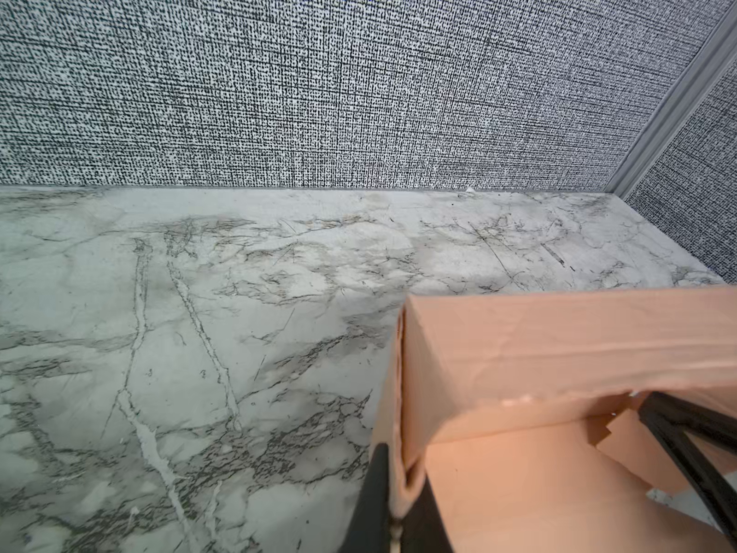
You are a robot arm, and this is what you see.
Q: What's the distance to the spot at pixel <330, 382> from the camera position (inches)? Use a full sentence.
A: The distance between the lens and the spot at pixel <330, 382> is 9.6 inches.
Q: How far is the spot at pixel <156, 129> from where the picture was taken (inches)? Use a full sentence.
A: The spot at pixel <156, 129> sits 14.9 inches from the camera.
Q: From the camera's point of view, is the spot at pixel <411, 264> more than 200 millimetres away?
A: Yes
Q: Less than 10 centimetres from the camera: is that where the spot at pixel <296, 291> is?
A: No
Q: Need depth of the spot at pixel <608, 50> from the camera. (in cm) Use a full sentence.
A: The range from the camera to the spot at pixel <608, 50> is 44.6 centimetres.
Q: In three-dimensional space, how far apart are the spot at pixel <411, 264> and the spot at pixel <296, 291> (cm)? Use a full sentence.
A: The actual distance between the spot at pixel <411, 264> and the spot at pixel <296, 291> is close to 13.1 centimetres.
